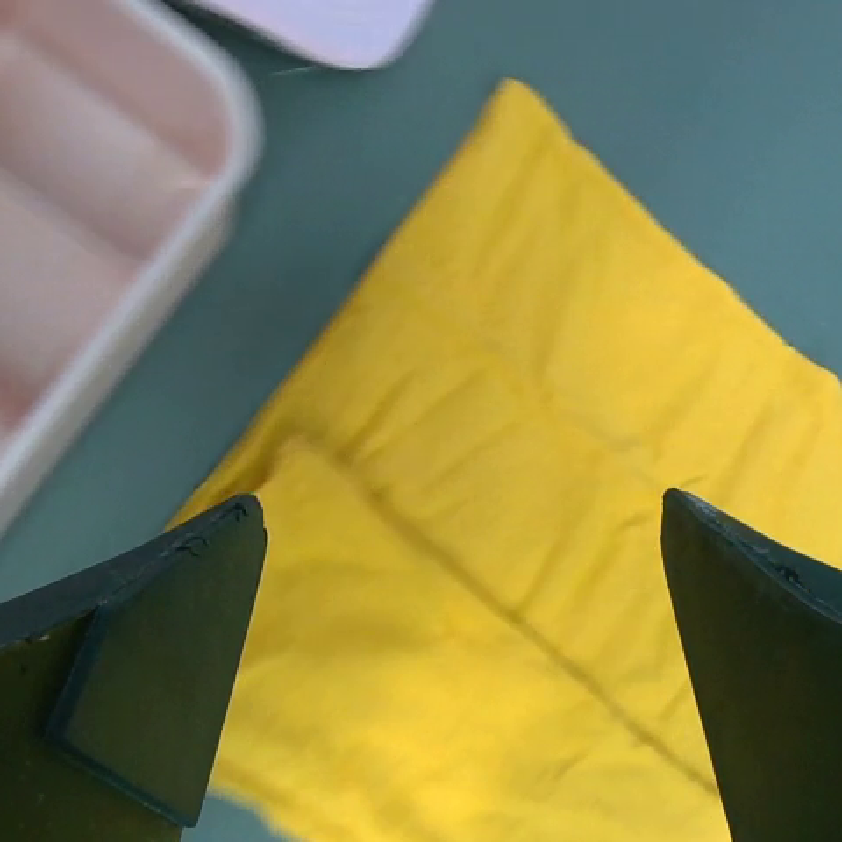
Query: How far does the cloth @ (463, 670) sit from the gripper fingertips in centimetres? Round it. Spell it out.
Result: Sixteen centimetres.
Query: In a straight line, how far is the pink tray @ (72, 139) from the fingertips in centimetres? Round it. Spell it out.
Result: Twenty-two centimetres.
